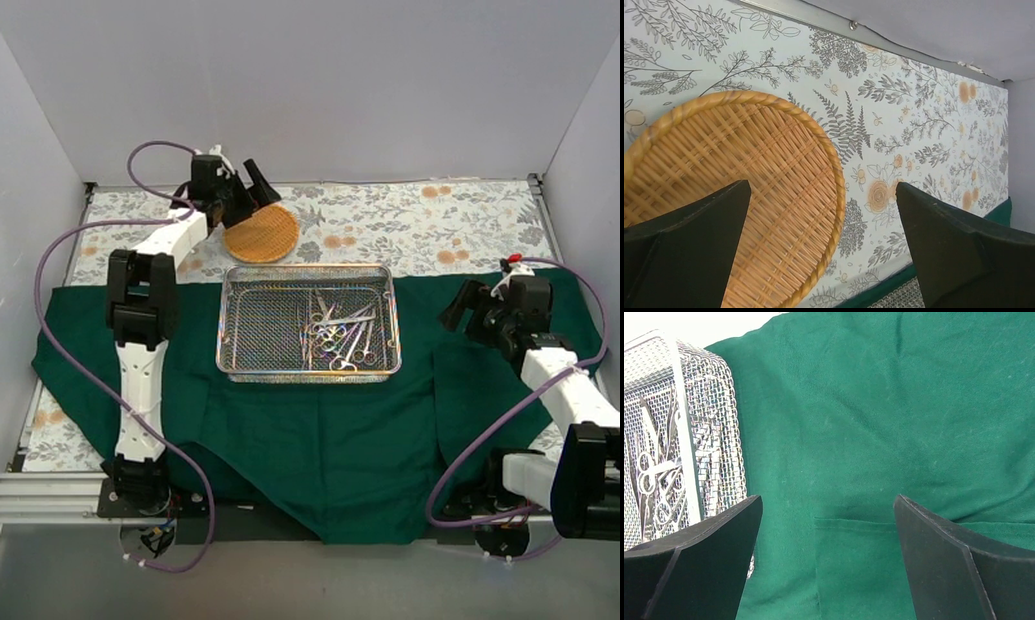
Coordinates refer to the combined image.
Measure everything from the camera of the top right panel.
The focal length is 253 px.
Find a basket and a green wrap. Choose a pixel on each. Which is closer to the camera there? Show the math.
Basket: pixel (720, 168), depth: about 17.9 cm
Green wrap: pixel (881, 292), depth: about 30.6 cm
Comparison: 17.9 < 30.6
Closer: basket
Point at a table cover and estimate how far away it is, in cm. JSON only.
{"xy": [913, 129], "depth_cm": 35.4}
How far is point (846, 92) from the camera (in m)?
0.272
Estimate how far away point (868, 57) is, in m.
0.293
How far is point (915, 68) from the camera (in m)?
0.356
